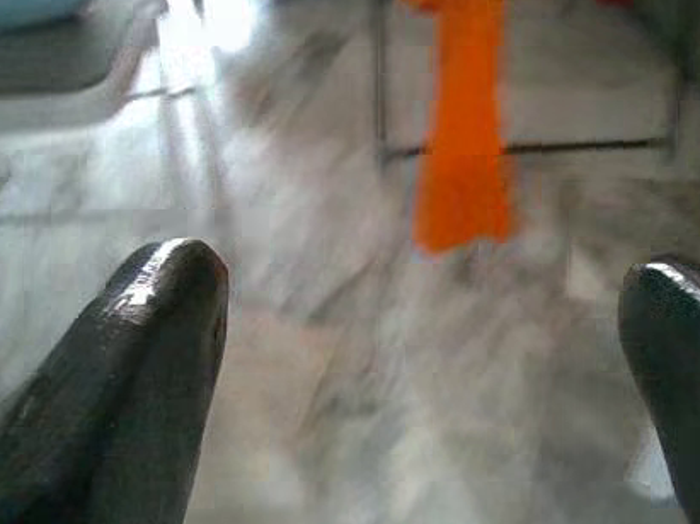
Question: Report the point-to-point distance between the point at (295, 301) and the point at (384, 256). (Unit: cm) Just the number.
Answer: 17.5

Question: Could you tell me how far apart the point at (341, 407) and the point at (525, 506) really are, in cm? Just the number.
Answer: 27.1

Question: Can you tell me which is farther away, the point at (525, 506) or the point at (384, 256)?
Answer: point at (384, 256)

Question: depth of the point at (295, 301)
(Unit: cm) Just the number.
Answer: 110.6

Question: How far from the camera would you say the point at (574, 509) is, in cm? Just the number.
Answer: 85.4

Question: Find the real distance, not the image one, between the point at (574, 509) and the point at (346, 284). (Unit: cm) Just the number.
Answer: 47.6

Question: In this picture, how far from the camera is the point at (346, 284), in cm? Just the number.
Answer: 112.8

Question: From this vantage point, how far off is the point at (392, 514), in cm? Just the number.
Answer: 86.3

